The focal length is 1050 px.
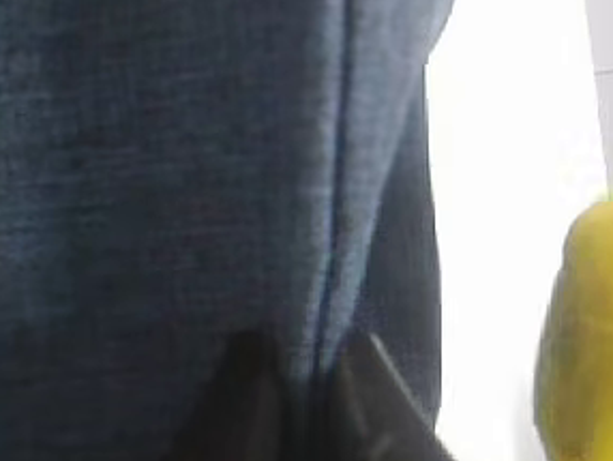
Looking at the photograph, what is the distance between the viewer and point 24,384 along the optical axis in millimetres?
111

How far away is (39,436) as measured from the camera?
4.41 inches

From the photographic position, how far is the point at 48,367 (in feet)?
0.364

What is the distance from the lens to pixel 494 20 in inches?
25.67

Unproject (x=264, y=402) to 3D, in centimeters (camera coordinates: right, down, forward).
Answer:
(-0.4, 1.6, 10.0)

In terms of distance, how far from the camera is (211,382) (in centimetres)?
10.6

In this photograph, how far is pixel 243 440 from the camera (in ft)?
0.309

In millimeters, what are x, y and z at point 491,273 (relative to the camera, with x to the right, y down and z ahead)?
(110, 25, 632)

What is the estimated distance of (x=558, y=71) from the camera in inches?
29.30

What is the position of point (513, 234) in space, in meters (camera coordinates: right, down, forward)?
(0.129, 0.002, 0.663)

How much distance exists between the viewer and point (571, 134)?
29.89 inches

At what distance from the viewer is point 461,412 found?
0.589 metres
